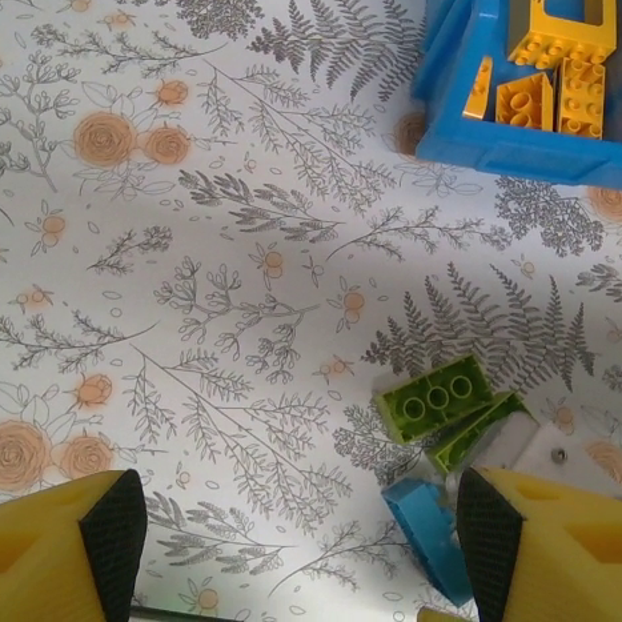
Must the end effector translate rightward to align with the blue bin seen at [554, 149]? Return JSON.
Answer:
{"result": true}
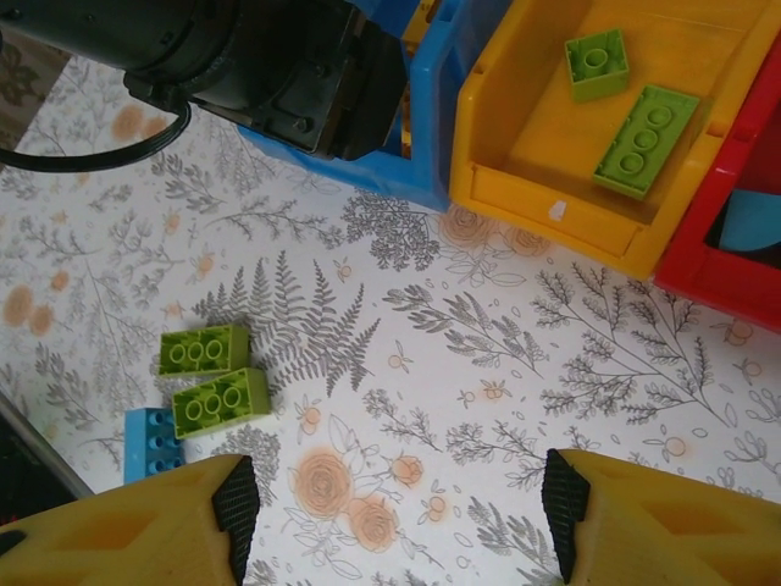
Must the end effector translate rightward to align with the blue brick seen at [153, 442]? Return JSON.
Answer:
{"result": false}
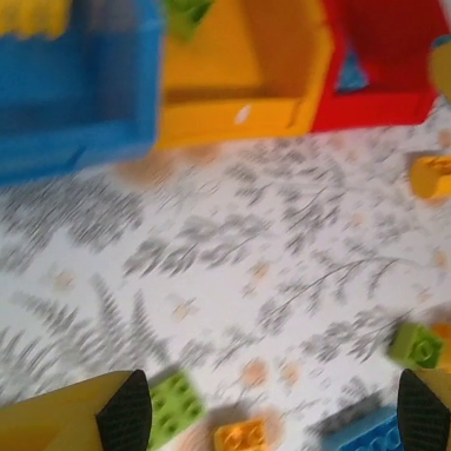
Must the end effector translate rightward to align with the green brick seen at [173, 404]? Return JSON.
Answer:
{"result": false}
